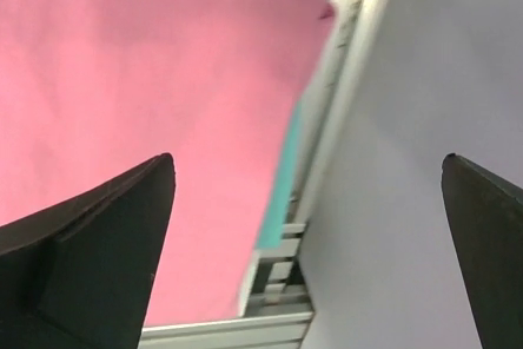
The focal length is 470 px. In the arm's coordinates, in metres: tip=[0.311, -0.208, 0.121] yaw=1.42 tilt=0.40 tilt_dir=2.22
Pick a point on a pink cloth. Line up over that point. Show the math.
Pink cloth: pixel (85, 57)
Going straight down, the gripper lands at: (256, 47)
Error right in the picture: about -0.074 m
Error up in the picture: about 0.004 m
Picture right, in the arm's axes = (cos(yaw), sin(yaw)) = (cos(1.42), sin(1.42)) = (0.150, 0.989)
Picture up, in the arm's axes = (-sin(yaw), cos(yaw)) = (-0.989, 0.150)
Move = error right * picture right + error up * picture up = -0.074 * (0.150, 0.989) + 0.004 * (-0.989, 0.150) = (-0.015, -0.073) m
New position = tip + move = (0.311, -0.208) + (-0.015, -0.073) = (0.296, -0.281) m
Distance to move = sqrt((-0.015)^2 + (-0.073)^2) = 0.075 m
Lined up to begin with (within 0.02 m)? 0.075 >= 0.02, so no
